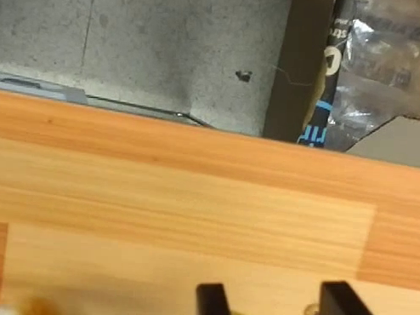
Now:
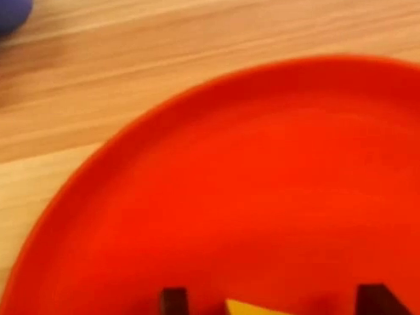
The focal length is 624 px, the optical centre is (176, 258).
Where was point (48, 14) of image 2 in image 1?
out of view
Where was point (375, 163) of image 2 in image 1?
out of view
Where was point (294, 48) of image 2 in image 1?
out of view
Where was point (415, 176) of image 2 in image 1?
out of view
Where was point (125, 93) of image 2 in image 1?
out of view
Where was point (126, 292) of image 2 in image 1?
out of view
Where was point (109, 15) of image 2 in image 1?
out of view
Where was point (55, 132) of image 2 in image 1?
out of view
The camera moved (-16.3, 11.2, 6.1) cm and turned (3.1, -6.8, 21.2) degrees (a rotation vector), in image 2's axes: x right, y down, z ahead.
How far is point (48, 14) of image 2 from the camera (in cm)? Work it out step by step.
Match in image 1: out of view, so can't triangulate
Estimated depth ≈ 17.1 cm
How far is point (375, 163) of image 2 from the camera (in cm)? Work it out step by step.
Match in image 1: out of view, so can't triangulate
Estimated depth ≈ 17.8 cm
